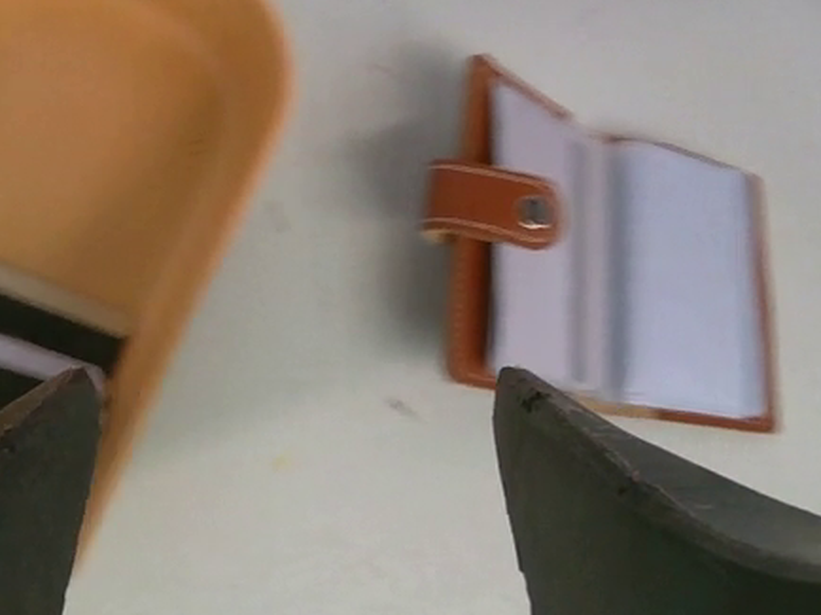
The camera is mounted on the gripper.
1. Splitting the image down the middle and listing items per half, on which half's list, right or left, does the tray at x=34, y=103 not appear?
right
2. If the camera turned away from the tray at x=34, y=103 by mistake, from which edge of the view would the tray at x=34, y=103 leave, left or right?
left
